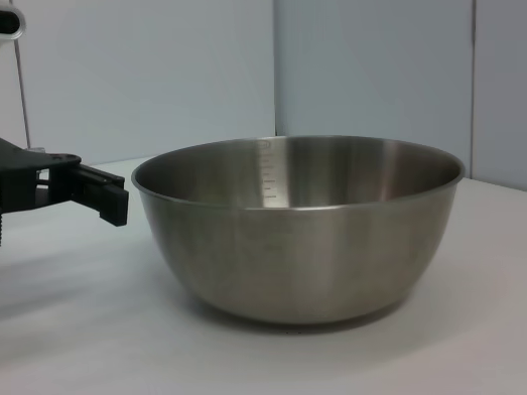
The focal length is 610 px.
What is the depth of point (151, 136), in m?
0.93
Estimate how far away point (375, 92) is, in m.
0.81
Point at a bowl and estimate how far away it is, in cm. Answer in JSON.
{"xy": [283, 229], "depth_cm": 32.7}
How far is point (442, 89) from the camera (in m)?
0.72
